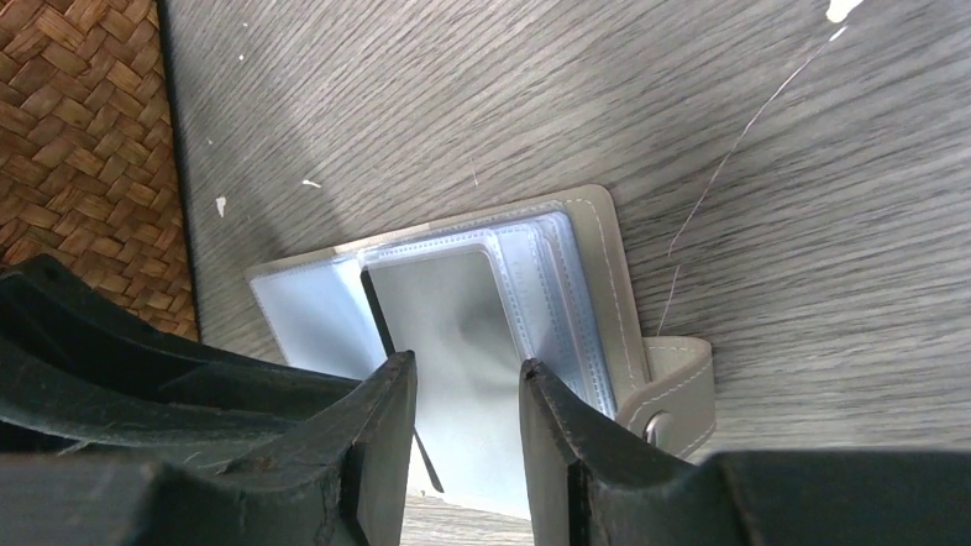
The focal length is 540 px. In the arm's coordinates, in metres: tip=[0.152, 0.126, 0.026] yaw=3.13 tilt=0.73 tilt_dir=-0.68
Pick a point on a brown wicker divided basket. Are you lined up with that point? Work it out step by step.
Brown wicker divided basket: pixel (66, 136)
Where the gripper would land, going straight down: (494, 346)
Error right in the picture ~ -0.161 m
Error up in the picture ~ 0.052 m
Picture right, in the arm's axes = (cos(yaw), sin(yaw)) = (cos(3.13), sin(3.13)) = (-1.000, 0.012)
Picture up, in the arm's axes = (-sin(yaw), cos(yaw)) = (-0.012, -1.000)
Move = error right * picture right + error up * picture up = -0.161 * (-1.000, 0.012) + 0.052 * (-0.012, -1.000) = (0.160, -0.054) m
Target = tip + move = (0.152, 0.126) + (0.160, -0.054) = (0.312, 0.072) m
Distance to move = sqrt(0.160**2 + (-0.054)**2) = 0.169 m
Lined up (within 0.02 m)? 0.169 >= 0.02, so no
